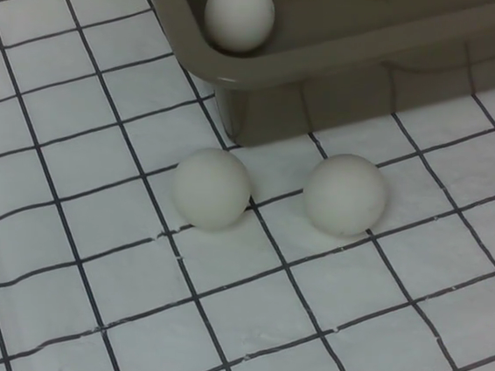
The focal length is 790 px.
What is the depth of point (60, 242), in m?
0.41
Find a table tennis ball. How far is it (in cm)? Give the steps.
Position in the image: (240, 3)
Edge pixels: (205, 15), (274, 15)
Span in pixels = 274 - 205 = 69 px
Actual span ≈ 4.0 cm
Depth = focal length × actual span / span in pixels = 790 × 4.0 / 69 = 45.8 cm
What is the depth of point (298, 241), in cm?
40.4
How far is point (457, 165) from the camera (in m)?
0.43
